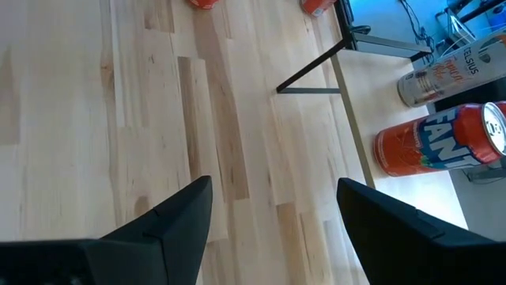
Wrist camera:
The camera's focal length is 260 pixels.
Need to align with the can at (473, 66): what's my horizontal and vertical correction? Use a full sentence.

The horizontal and vertical correction to target the can at (473, 66) is 26.2 cm right and 3.2 cm up.

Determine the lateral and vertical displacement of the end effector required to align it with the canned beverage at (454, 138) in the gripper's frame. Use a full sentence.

In the tool frame, pointing the fingers straight at the canned beverage at (454, 138) calls for a shift of 18.4 cm right and 2.9 cm down.

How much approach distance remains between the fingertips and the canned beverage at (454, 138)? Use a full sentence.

The gripper's remaining advance to be level with the canned beverage at (454, 138) is 14.0 cm.

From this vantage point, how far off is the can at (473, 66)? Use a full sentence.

Seen from the camera, the can at (473, 66) lies at a depth of 32.1 cm.

